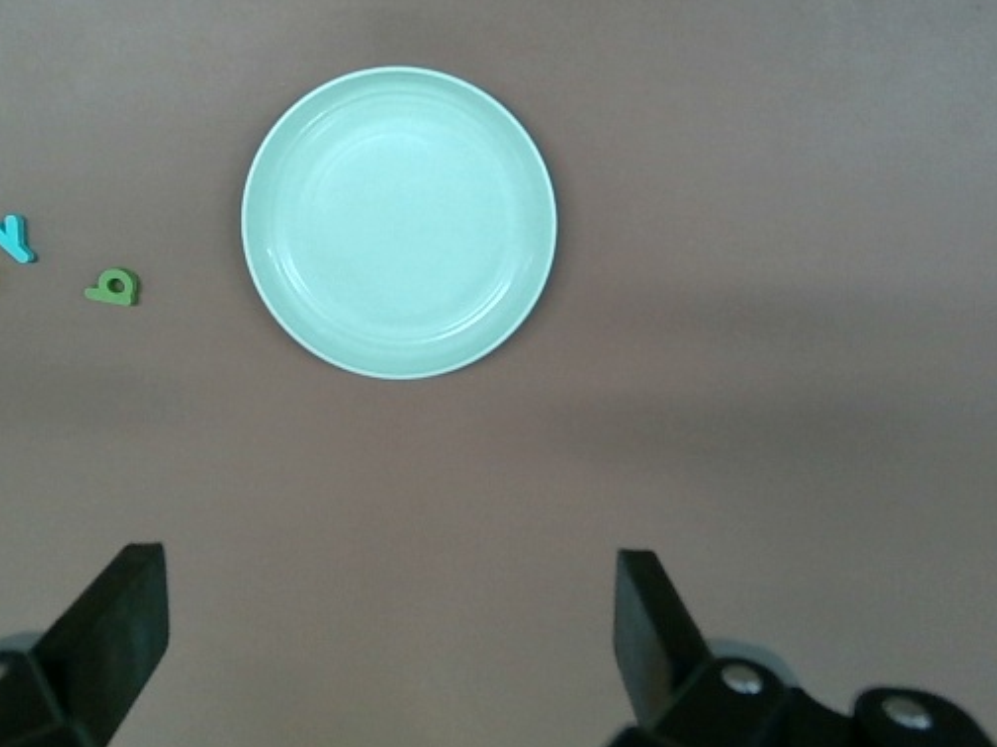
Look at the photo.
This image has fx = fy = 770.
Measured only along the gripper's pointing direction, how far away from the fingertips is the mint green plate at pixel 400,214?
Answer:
That'd be 34.9 centimeters.
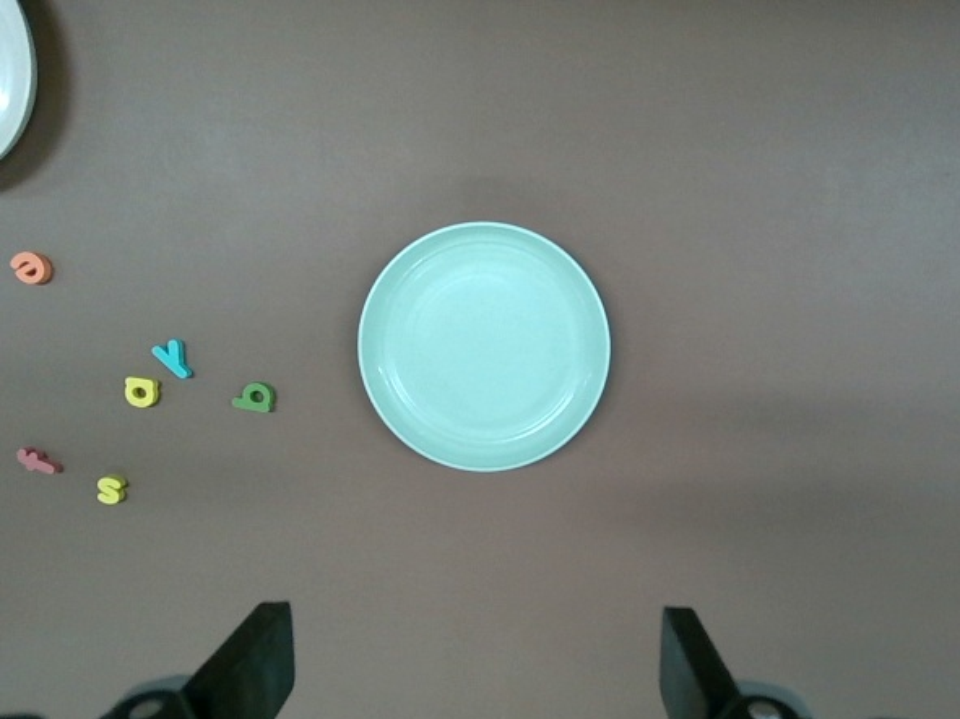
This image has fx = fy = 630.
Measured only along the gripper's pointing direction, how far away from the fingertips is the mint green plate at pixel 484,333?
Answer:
That'd be 36.1 centimeters.
